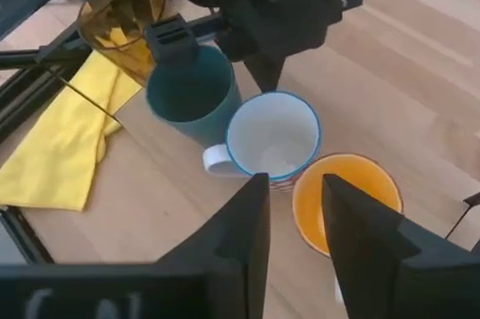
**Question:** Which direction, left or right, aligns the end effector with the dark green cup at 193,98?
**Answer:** Left.

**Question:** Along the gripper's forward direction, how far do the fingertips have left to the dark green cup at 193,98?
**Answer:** 0.268 metres.

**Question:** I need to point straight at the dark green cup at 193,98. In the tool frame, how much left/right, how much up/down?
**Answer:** 0.095 metres to the left and 0.039 metres down.

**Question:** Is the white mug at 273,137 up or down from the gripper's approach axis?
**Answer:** Down.

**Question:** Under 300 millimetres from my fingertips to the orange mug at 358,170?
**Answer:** Yes.

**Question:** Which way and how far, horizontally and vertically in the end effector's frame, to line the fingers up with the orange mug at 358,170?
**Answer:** 0.062 metres to the right and 0.073 metres down.

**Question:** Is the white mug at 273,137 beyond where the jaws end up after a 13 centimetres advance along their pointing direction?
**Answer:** Yes.

